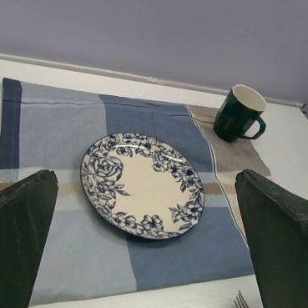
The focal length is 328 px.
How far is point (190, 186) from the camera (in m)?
0.581
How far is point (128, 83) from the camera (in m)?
0.755
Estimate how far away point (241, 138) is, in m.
0.758
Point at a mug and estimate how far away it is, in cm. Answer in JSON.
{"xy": [240, 113], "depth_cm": 67.9}
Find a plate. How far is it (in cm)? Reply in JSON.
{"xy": [143, 186], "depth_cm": 54.9}
